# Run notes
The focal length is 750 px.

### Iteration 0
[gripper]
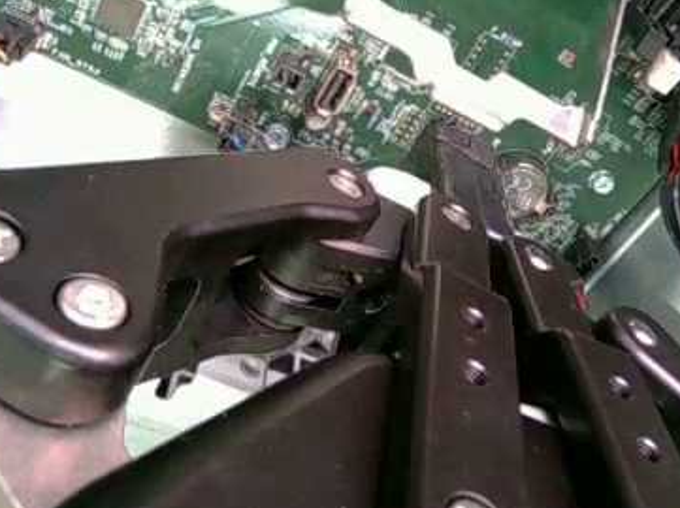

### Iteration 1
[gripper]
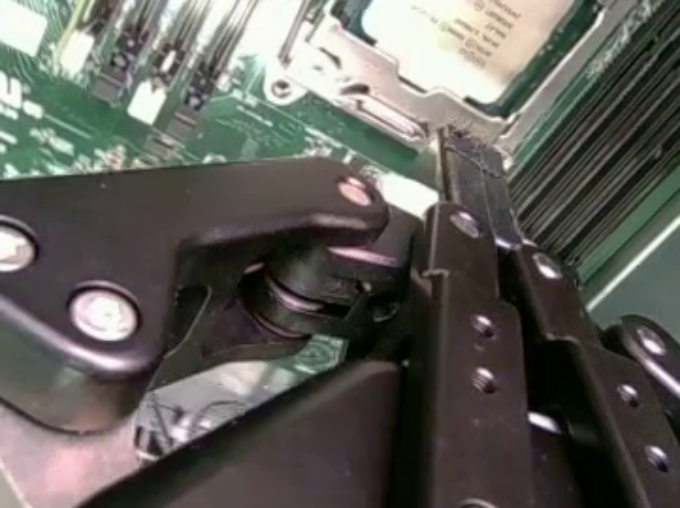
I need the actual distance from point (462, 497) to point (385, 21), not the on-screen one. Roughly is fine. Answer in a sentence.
The direct distance between point (462, 497) and point (385, 21) works out to 6 inches.
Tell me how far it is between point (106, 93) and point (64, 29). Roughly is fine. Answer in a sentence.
The direct distance between point (106, 93) and point (64, 29) works out to 1 inch.
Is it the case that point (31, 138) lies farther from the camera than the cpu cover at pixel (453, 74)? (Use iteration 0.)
yes
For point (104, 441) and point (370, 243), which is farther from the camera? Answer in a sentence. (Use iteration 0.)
Out of point (104, 441) and point (370, 243), the one further from the camera is point (370, 243).
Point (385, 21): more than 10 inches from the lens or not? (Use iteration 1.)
no
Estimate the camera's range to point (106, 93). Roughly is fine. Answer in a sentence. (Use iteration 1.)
The estimated depth of point (106, 93) from the camera is 7 inches.
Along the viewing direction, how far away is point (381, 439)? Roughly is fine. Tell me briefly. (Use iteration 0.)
The range from the camera to point (381, 439) is 3 inches.
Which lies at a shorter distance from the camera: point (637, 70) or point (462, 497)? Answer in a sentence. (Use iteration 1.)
Between point (637, 70) and point (462, 497), the lens is nearest to point (462, 497).
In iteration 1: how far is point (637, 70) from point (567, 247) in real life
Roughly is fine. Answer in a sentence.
The actual distance between point (567, 247) and point (637, 70) is close to 2 inches.
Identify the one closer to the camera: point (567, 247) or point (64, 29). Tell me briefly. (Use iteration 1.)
Depth-wise, of point (567, 247) and point (64, 29), the nearer is point (64, 29).
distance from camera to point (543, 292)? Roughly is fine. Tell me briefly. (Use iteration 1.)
Judging by eye, point (543, 292) is 5 inches from the camera.
